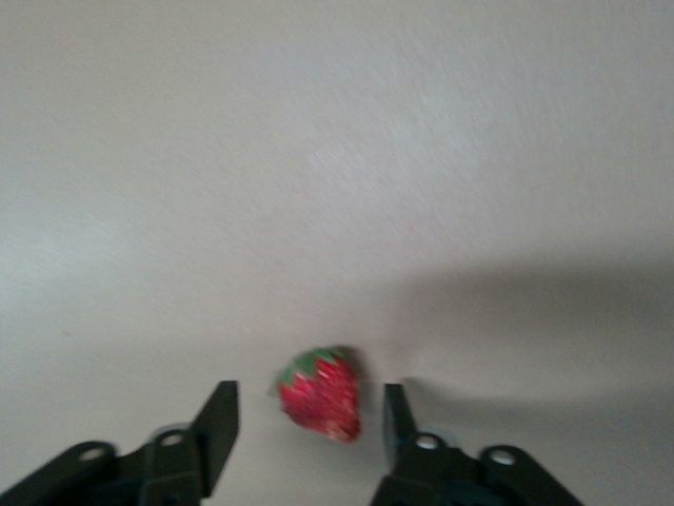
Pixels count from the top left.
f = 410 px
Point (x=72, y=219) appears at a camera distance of 224 mm.
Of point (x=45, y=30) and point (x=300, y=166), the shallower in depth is point (x=300, y=166).
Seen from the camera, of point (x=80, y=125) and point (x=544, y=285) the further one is point (x=80, y=125).
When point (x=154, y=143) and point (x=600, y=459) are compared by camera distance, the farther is point (x=154, y=143).
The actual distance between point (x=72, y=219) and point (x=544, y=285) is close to 237 mm.
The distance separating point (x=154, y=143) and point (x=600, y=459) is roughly 232 mm.
